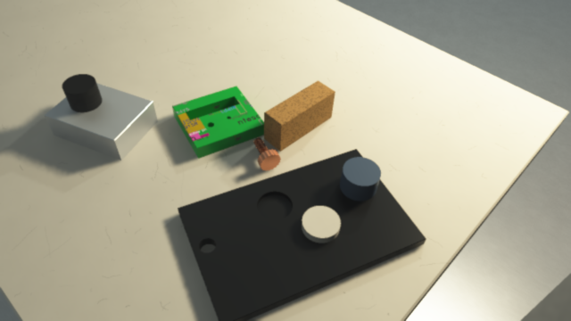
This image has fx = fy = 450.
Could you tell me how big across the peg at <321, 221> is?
~4 centimeters.
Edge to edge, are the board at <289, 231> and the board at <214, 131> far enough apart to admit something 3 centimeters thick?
Yes.
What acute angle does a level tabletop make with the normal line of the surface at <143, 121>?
~0°.
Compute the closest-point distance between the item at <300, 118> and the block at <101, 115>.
~13 centimeters.
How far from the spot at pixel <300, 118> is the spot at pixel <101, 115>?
~22 centimeters.
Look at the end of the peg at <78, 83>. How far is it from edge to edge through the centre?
~3 centimeters.
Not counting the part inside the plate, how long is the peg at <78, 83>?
~3 centimeters.
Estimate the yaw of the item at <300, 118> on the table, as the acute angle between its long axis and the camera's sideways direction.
~44°.
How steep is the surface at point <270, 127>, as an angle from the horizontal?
~90°.
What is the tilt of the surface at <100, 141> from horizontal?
~90°.
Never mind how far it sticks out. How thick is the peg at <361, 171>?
~4 centimeters.
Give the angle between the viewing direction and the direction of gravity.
~42°.
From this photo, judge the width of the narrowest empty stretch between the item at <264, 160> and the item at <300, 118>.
~1 centimeter.
